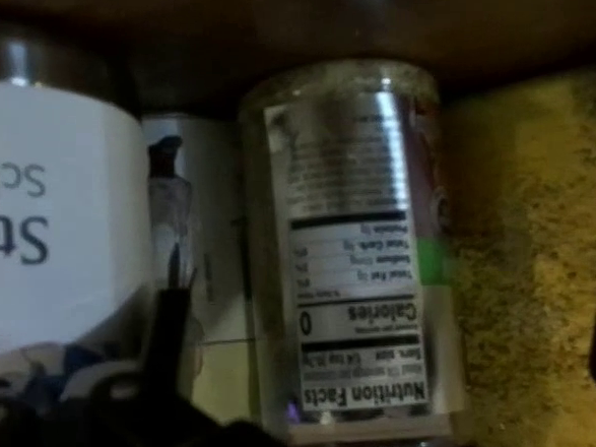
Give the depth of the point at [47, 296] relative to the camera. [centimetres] Approx. 13.0 centimeters.
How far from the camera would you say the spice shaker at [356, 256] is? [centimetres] Approx. 17.8 centimeters.
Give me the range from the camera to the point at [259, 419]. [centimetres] Approx. 20.0 centimeters.
